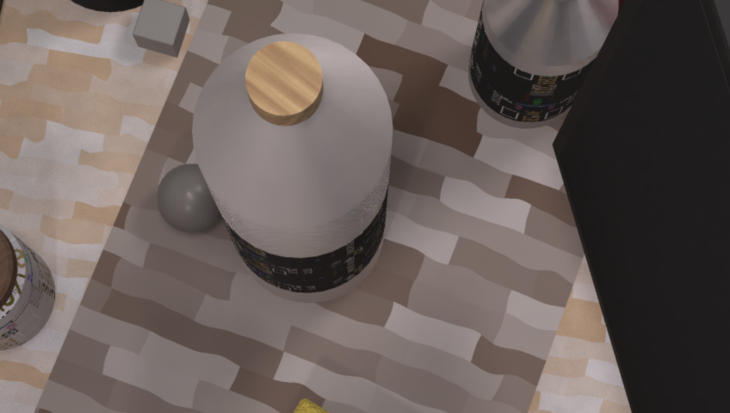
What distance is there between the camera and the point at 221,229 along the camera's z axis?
900 millimetres

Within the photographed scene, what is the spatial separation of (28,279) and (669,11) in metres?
0.427

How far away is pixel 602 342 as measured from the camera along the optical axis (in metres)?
0.889

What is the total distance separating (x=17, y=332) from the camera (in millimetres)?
849

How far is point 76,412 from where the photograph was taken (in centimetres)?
87.8

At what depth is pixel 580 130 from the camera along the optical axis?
0.701m

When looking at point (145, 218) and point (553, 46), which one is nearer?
point (553, 46)

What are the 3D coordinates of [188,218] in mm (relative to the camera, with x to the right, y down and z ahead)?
(-99, 7, 867)

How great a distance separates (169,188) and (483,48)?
0.194m

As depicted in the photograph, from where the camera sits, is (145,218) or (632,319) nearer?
(632,319)

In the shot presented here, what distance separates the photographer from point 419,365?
88.4cm

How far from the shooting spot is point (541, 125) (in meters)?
0.908

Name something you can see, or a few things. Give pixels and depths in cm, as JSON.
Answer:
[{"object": "ball", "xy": [187, 200], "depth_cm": 86.3}]

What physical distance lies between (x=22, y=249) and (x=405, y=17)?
27.1 centimetres

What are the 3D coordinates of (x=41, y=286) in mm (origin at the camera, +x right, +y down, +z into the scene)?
(-179, 45, 850)

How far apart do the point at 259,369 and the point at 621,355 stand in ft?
0.766

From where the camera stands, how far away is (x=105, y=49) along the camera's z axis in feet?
3.031

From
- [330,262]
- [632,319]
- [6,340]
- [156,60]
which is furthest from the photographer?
[156,60]
